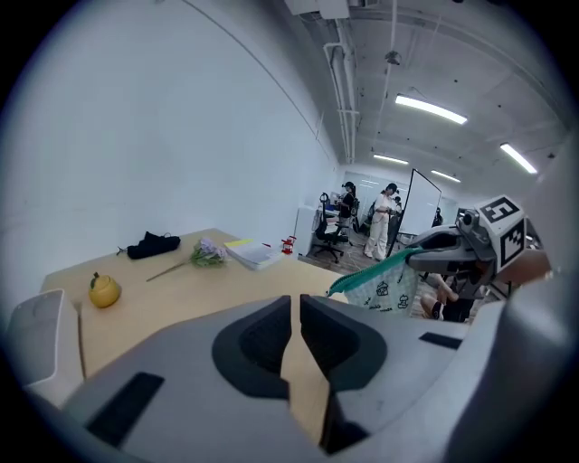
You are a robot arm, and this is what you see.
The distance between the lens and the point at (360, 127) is three hundred forty-seven centimetres.
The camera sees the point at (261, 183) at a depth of one hundred twenty-six centimetres.
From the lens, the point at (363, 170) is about four hundred twenty-six centimetres away.
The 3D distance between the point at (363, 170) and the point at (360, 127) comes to one hundred forty-seven centimetres.
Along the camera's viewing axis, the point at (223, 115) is sixty-eight centimetres out.
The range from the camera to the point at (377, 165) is four hundred four centimetres.
